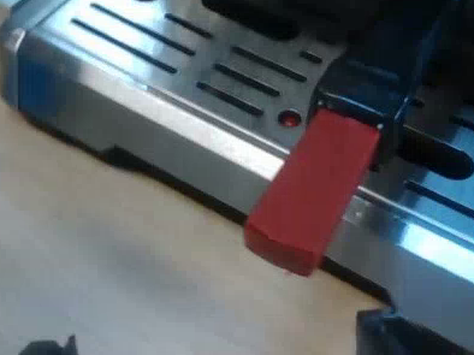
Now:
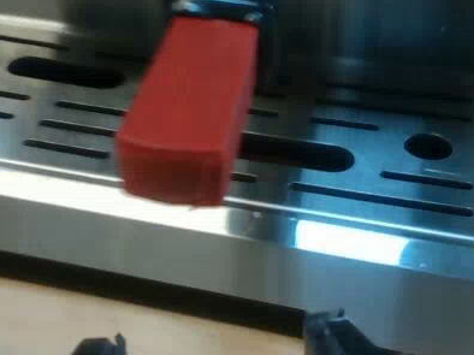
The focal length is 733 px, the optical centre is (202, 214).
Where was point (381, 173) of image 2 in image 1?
out of view
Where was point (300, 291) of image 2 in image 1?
[386, 274]
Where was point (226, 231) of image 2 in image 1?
hidden
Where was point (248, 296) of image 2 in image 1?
[344, 263]
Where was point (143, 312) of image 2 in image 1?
hidden
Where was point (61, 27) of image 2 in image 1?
out of view
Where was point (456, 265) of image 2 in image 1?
out of view
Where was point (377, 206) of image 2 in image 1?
out of view
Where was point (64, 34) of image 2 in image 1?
out of view
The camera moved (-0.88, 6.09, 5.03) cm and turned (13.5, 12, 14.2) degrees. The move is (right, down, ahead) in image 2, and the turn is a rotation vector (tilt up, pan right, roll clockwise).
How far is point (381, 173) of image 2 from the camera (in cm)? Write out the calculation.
Match in image 1: out of view, so can't triangulate
Estimated depth ≈ 28.7 cm
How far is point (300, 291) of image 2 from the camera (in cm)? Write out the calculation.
Match in image 1: (386, 274)
Lens distortion: small
With the camera's turn undone = (386, 274) rotated by (-13.5, -12, -14.2) degrees = (265, 419)
Parallax in y = 419 - 291 = 128 px
Pixels from centre = 419 - 214 = 205 px
Depth = (focal length × move down - pixels from centre × move ahead) / parallax = (733 × 6.09 - 205 × 5.03) / 128 = (4463.97 - 1031.15) / 128 = 3432.82 / 128 = 26.8 cm
